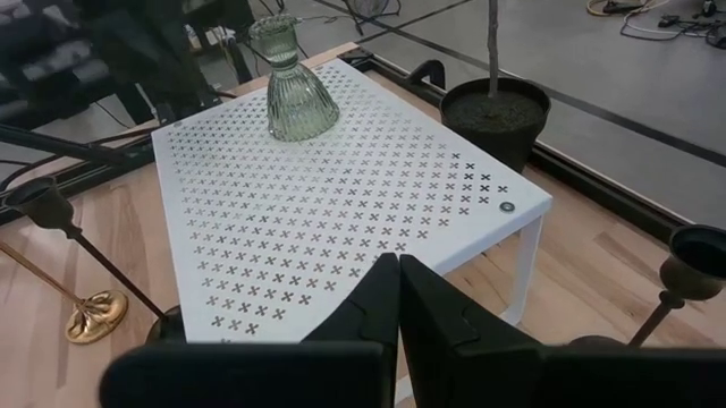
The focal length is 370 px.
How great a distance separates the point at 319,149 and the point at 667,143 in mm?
2058

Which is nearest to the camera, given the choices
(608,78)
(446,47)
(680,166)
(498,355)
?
(498,355)

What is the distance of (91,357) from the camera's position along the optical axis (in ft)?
1.272

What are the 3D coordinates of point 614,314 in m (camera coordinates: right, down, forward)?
(0.220, 0.096, 0.324)

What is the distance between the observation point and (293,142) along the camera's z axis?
1.077 ft

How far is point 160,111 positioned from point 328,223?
626 mm

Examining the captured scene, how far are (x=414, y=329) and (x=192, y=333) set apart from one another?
17.0 centimetres

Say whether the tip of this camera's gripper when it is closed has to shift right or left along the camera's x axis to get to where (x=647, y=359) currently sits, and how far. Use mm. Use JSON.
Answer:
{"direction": "right", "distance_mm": 16}

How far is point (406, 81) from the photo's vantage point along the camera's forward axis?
0.670 metres

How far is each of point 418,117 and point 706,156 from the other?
6.446ft

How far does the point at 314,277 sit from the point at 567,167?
361 mm

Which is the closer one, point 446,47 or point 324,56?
point 324,56

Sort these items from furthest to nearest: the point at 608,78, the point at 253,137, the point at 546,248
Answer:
1. the point at 608,78
2. the point at 546,248
3. the point at 253,137

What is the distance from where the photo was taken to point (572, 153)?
1.788 metres

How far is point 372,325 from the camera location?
0.063m

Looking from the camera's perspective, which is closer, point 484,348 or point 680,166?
point 484,348

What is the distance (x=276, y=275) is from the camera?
0.731 feet

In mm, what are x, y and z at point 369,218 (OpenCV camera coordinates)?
(2, 8, 244)

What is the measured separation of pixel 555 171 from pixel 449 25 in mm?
3353

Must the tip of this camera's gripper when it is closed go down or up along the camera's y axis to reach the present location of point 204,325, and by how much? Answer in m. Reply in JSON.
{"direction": "down", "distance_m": 0.049}

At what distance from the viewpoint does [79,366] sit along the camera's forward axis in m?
0.382

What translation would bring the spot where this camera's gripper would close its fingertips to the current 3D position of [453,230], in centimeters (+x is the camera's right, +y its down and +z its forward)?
(4.3, -0.4, 11.5)

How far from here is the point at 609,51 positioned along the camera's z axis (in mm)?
2472

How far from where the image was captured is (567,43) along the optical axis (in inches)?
105.34

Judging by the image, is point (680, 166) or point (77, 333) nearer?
point (77, 333)

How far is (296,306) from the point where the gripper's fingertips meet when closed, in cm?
11.3

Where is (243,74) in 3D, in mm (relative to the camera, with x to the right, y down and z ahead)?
(-545, -587, 1634)
